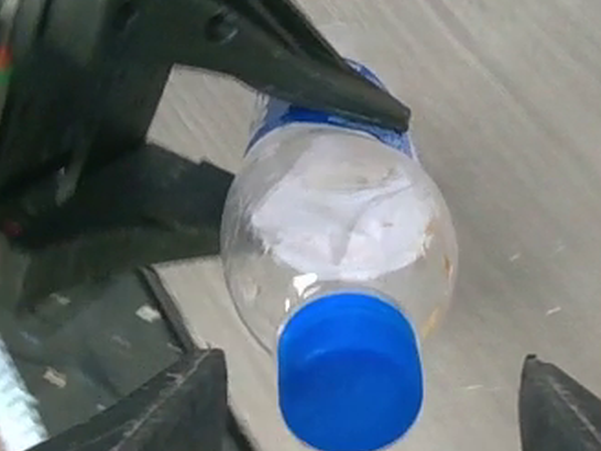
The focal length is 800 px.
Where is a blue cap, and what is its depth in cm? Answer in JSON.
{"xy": [349, 373], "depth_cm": 15.7}
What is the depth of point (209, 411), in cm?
13.7
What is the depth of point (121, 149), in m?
0.254
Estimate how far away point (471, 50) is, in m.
0.446
